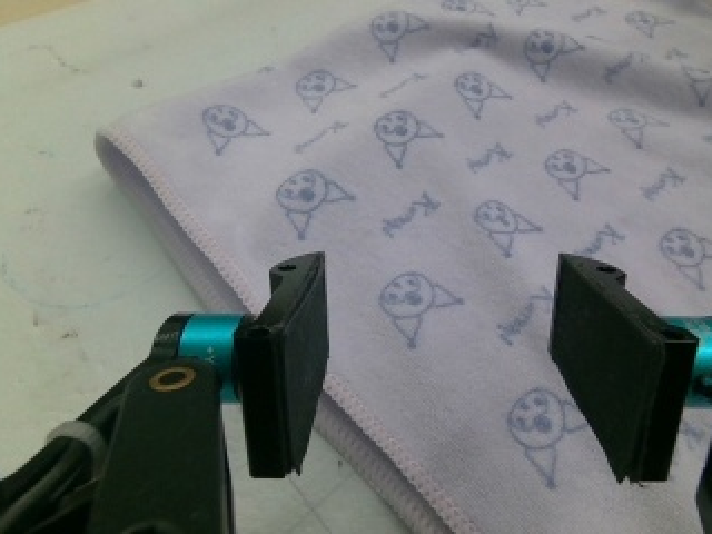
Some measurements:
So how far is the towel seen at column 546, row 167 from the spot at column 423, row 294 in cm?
About 9.6 centimeters, straight-line.

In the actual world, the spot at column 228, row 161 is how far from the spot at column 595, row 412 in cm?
~17.5 centimeters

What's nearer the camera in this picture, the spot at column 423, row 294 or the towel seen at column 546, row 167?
The spot at column 423, row 294 is in front.

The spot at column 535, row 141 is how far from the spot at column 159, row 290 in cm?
Roughly 18.5 centimeters in a straight line.

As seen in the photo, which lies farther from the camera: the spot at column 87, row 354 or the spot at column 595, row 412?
The farther one is the spot at column 87, row 354.

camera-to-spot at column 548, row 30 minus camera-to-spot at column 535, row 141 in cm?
Approximately 3.6 centimeters.

